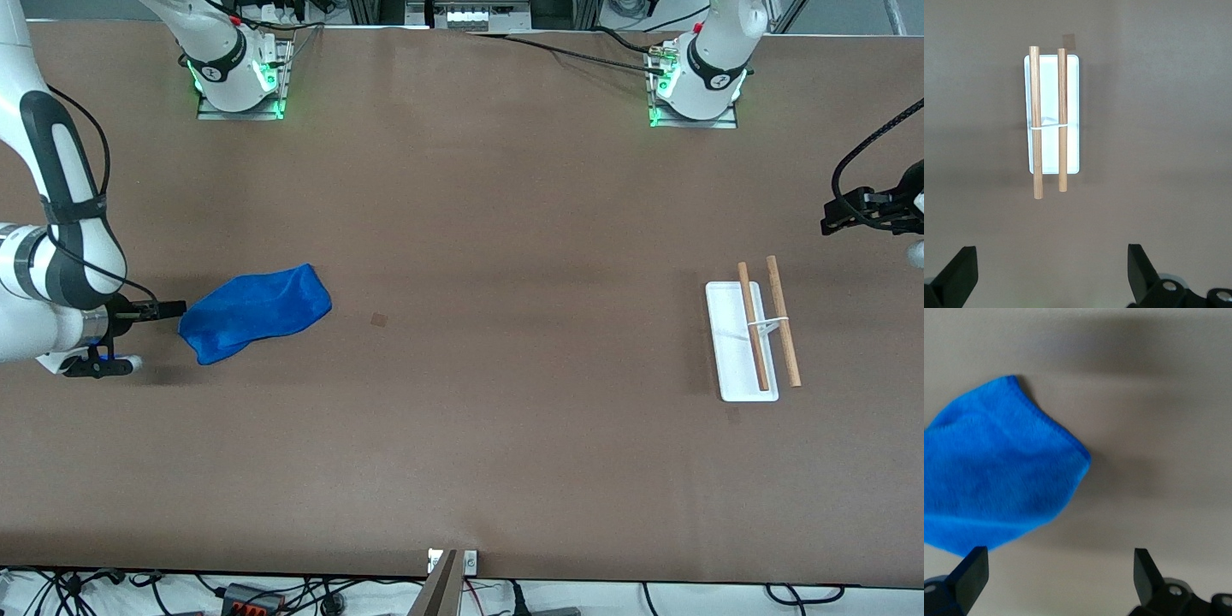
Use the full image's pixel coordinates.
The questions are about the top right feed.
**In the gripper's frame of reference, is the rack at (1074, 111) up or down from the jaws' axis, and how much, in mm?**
In the gripper frame, the vertical correction needed to align with the rack at (1074, 111) is 115 millimeters up.

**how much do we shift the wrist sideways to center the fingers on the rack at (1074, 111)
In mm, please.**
The sideways correction needed to align the end effector with the rack at (1074, 111) is 18 millimeters right.

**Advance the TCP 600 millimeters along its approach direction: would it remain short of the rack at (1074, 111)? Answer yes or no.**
No.

